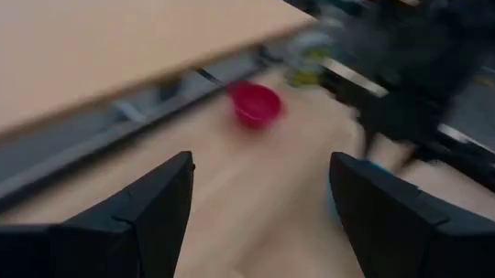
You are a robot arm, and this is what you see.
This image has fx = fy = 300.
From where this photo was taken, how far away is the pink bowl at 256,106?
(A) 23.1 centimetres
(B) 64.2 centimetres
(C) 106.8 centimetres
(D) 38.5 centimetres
B
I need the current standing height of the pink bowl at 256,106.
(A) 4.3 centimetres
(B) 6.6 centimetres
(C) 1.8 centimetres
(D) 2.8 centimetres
A
